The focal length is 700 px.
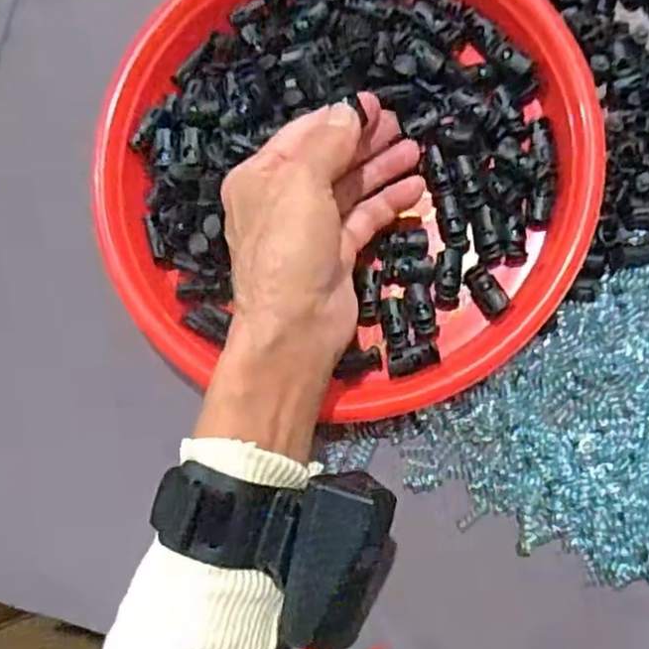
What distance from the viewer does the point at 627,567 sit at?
313 millimetres

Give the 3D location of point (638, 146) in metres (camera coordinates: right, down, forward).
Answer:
(0.160, -0.088, 0.345)

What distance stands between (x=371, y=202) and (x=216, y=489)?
16.0 centimetres

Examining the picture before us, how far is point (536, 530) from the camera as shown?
1.079 feet

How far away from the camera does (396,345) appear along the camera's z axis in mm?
359

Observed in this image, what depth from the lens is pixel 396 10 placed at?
1.251 ft

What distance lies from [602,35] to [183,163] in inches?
8.97

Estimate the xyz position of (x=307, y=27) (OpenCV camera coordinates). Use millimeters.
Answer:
(-5, -154, 386)

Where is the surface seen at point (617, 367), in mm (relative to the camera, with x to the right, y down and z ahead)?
(147, 23, 331)

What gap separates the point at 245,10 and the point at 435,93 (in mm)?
115

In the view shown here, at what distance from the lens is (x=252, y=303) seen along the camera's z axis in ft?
0.932

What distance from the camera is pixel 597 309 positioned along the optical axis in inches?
13.25

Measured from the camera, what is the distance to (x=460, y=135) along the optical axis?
1.169 feet

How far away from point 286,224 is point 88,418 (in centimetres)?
26.6

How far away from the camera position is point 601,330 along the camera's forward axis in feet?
1.101

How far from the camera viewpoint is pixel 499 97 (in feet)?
1.205
